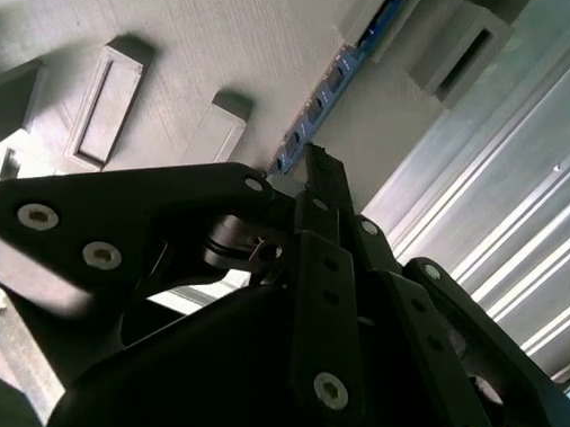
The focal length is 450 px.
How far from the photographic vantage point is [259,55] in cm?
18.5

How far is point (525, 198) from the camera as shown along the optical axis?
0.751 feet

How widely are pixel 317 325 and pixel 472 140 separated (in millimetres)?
167

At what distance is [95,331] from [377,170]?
0.165 m

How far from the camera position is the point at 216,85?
0.192 metres

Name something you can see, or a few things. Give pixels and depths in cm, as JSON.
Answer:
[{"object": "grey holder block", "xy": [127, 82], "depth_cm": 18.2}]

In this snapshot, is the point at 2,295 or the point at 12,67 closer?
the point at 2,295

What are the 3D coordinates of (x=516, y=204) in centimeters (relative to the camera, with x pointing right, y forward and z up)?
(12.0, 23.1, 0.5)

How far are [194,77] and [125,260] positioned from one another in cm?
13.2

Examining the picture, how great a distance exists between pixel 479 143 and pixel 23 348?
0.667 ft

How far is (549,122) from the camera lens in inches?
8.14

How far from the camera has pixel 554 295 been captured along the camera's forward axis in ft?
0.863

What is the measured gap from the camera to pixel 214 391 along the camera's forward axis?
6.6cm

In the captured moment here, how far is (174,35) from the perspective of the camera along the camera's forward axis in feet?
0.594

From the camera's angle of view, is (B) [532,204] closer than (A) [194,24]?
No

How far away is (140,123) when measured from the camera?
0.202 meters

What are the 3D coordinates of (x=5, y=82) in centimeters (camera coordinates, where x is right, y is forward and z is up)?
(-10.6, 16.7, 5.0)

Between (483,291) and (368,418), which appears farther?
(483,291)
